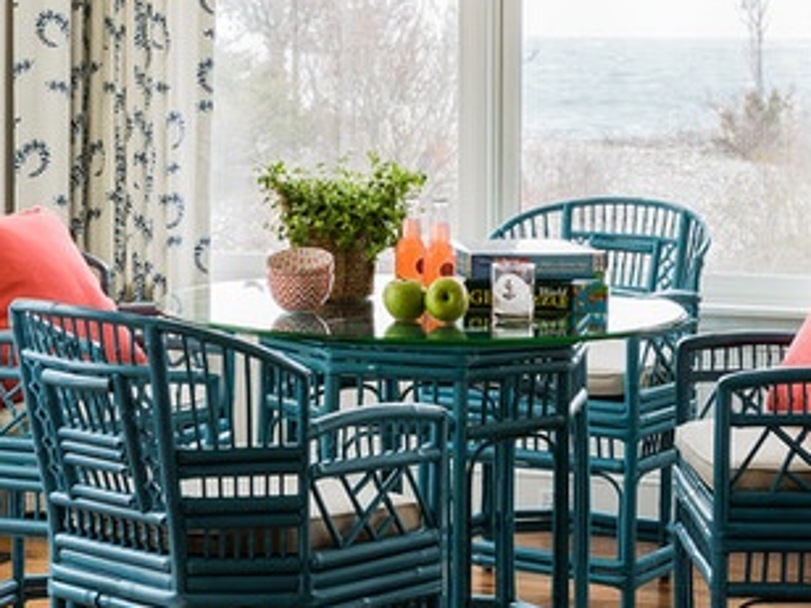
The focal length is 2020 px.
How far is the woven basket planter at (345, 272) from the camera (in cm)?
437.5
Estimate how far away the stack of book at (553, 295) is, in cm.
413.7
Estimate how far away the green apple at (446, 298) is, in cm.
403.5
